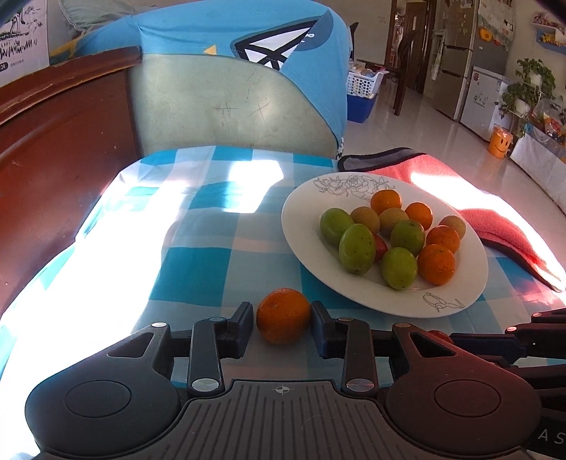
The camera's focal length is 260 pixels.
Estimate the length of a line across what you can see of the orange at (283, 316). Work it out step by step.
True size: about 3.3 cm
Edge pixels: (283, 287), (283, 345)
Apparent size = 345 - 287 = 58 px
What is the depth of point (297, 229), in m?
0.219
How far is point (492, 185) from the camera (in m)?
1.201
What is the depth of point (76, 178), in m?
0.217
